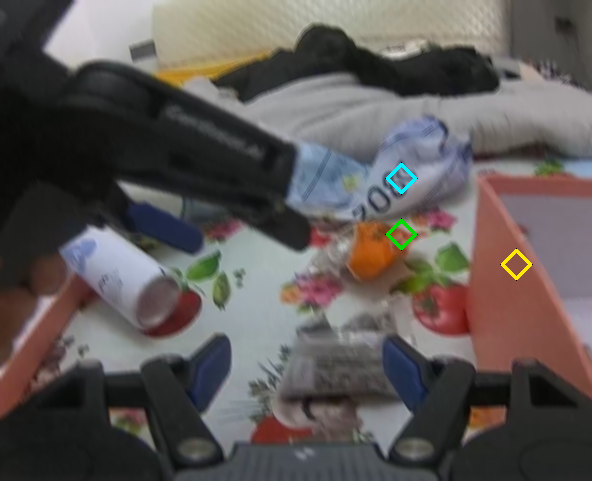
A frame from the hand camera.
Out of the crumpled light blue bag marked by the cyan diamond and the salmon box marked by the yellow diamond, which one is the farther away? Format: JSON {"result": "crumpled light blue bag"}
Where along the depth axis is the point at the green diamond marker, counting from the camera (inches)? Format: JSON {"result_in": 12.2}
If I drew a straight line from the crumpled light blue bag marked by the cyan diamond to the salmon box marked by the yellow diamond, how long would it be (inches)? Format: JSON {"result_in": 9.8}
